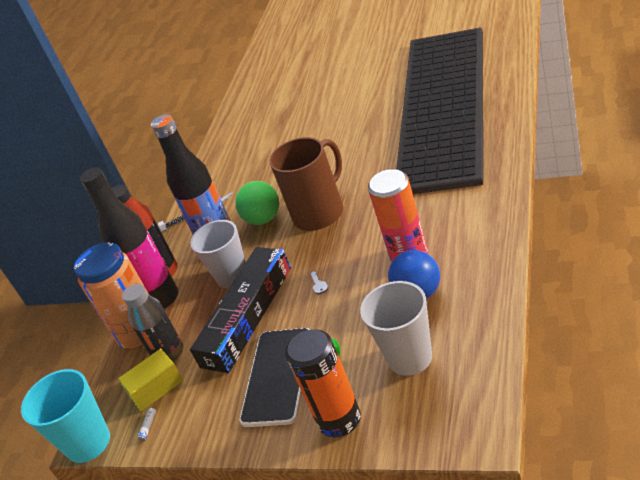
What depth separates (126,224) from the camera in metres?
1.199

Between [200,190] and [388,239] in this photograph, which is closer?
[388,239]

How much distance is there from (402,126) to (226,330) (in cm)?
47.9

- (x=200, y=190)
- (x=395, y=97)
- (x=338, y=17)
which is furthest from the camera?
(x=338, y=17)

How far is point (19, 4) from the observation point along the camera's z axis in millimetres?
2056

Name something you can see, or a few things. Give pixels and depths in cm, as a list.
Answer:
- bottle (129, 237): 120.4 cm

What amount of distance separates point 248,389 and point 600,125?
1.932m

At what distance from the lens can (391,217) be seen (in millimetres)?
1147

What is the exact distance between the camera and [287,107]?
5.273 ft

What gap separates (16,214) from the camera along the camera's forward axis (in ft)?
8.372

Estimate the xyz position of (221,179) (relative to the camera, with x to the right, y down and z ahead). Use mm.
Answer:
(-164, -101, 1494)

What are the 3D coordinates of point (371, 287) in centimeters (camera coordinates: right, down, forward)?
(6.9, 6.4, 120.2)

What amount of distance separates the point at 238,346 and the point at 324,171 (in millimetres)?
284

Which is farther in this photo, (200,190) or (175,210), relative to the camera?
(175,210)

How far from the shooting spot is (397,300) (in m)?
1.072

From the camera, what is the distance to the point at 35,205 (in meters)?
2.511

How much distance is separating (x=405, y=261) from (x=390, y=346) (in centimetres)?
13.6

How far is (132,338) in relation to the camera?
1.223 m
